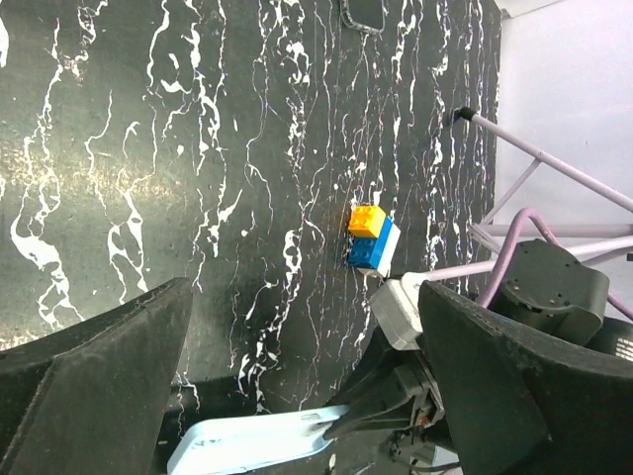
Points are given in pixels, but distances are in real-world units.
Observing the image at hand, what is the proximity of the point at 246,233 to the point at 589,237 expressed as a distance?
465 mm

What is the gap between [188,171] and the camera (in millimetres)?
310

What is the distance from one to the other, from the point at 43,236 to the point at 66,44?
0.407 ft

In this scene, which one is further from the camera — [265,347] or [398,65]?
[398,65]

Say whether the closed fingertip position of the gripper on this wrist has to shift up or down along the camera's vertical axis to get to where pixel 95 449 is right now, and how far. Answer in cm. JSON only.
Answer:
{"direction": "down", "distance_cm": 2.7}

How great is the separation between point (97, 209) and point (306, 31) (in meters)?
0.28

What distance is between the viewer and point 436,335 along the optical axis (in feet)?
0.42

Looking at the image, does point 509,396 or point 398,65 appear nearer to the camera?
point 509,396

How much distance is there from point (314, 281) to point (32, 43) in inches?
11.93

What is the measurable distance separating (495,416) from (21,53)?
0.30m

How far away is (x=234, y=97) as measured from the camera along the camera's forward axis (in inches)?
13.33

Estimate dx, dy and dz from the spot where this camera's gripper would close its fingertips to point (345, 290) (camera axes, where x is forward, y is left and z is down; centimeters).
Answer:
(30.9, -4.5, 4.1)

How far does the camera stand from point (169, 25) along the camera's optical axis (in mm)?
294

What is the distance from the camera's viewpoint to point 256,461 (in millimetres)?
326

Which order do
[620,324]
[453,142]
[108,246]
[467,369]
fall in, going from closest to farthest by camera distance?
[467,369]
[108,246]
[620,324]
[453,142]

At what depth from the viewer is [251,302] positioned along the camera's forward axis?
35.9 cm

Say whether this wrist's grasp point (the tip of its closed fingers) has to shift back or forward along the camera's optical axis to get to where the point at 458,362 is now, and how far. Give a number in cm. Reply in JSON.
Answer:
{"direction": "back", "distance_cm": 3.9}

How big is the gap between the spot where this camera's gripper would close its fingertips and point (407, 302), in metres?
0.12

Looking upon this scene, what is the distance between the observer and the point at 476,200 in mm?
732

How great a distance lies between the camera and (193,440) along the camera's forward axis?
265 millimetres

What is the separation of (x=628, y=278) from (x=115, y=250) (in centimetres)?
79.2

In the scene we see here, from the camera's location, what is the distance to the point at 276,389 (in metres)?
0.38

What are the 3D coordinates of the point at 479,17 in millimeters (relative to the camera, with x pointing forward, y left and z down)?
(720, -320, -420)

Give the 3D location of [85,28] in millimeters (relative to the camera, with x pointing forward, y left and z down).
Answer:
(253, 148, -141)

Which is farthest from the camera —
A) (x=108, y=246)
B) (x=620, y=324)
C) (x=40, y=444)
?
(x=620, y=324)

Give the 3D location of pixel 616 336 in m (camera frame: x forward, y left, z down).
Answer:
(0.291, -0.234, 0.073)

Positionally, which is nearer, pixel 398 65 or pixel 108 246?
pixel 108 246
